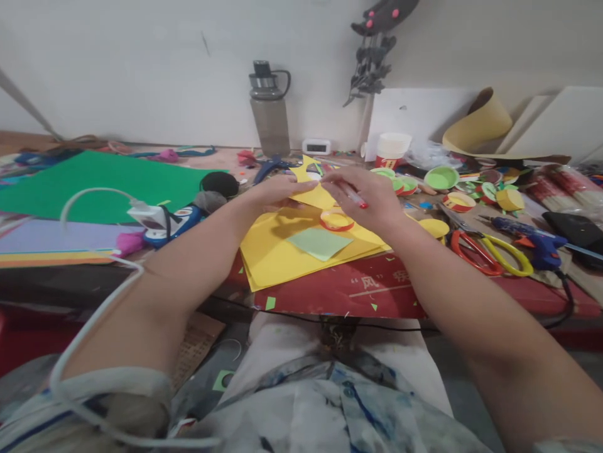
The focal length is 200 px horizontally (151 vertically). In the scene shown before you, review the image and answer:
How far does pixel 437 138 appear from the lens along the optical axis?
47.6cm

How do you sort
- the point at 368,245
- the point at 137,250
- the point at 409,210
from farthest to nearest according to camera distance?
the point at 409,210 > the point at 137,250 > the point at 368,245

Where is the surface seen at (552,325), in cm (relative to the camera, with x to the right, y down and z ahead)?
(34.1, 17.8, 23.7)

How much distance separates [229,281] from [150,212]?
0.187 m

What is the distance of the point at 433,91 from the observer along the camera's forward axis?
445mm

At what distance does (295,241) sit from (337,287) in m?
0.116

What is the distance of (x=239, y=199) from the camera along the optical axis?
0.965ft

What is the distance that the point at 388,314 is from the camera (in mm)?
244

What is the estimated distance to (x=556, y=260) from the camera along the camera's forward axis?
9.92 inches

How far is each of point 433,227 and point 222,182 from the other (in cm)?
42.8

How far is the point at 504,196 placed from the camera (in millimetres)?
372

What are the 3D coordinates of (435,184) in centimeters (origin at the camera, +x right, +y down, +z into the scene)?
(30.5, -12.6, 42.5)

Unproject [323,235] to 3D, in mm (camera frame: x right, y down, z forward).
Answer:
(40, 20, 334)

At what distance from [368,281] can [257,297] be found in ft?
0.501

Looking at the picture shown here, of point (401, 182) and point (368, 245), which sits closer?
point (368, 245)

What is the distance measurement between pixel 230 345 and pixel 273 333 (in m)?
0.633

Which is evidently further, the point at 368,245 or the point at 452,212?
the point at 452,212

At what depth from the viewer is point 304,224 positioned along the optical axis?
0.360m

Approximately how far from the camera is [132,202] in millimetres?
288

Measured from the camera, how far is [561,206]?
368 millimetres

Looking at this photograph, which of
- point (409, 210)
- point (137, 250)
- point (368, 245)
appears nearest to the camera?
point (368, 245)

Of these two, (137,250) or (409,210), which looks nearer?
(137,250)

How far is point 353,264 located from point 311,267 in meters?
0.063
